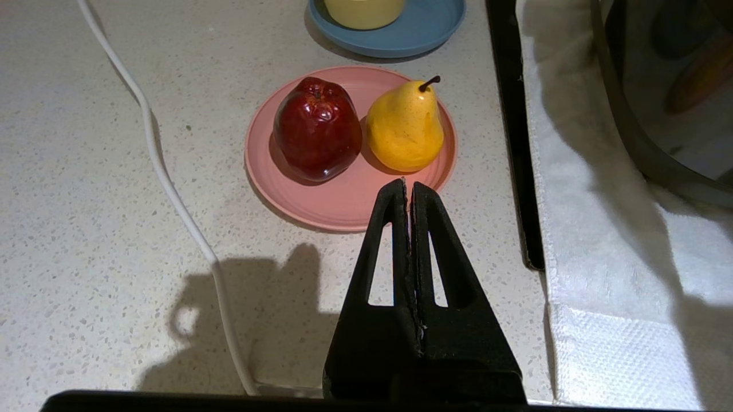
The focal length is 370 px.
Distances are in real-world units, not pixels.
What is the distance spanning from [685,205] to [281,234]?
1.189ft

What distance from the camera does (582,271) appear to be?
0.308m

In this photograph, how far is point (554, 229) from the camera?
326 millimetres

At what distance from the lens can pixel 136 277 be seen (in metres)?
0.312

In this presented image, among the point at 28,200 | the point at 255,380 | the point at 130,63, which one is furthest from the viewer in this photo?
the point at 130,63

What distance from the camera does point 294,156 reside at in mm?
308

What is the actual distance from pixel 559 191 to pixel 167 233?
14.18 inches

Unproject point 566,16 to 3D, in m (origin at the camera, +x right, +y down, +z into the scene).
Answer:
(0.250, -0.245, 0.464)

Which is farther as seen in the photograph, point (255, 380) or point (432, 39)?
point (432, 39)

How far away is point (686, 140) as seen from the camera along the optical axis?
11.19 inches

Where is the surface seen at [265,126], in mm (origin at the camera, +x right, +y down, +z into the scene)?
(-101, -84, 371)

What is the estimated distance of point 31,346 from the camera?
284 millimetres

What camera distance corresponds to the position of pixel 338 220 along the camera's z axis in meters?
0.334

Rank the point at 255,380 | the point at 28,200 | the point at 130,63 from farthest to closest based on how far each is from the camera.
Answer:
1. the point at 130,63
2. the point at 28,200
3. the point at 255,380

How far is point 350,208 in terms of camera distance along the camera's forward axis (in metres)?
0.341

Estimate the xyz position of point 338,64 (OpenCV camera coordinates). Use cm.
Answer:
(-3.4, -17.5, 44.4)

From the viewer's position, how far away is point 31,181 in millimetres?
357

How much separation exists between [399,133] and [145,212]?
0.243 m

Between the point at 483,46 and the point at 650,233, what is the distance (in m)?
0.285

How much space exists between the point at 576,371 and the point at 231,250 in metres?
0.291

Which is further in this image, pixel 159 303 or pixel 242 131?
pixel 242 131

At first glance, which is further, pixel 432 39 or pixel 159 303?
pixel 432 39

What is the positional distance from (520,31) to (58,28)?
0.577 m
